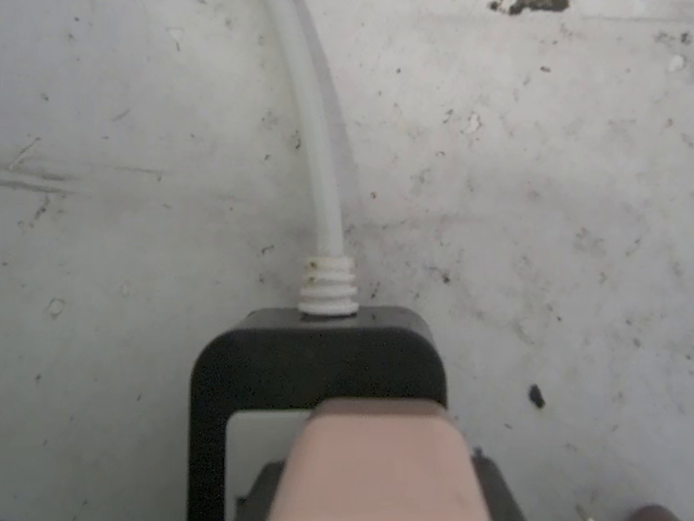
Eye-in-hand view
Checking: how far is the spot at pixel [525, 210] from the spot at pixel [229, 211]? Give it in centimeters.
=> 7.4 cm
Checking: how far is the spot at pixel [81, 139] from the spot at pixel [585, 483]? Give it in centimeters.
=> 14.7 cm
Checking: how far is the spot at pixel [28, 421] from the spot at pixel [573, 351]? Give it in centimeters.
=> 13.3 cm
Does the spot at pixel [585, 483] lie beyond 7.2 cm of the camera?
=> yes
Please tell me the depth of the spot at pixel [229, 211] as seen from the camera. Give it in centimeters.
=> 13.9 cm
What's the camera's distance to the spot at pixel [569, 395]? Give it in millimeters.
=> 135 mm
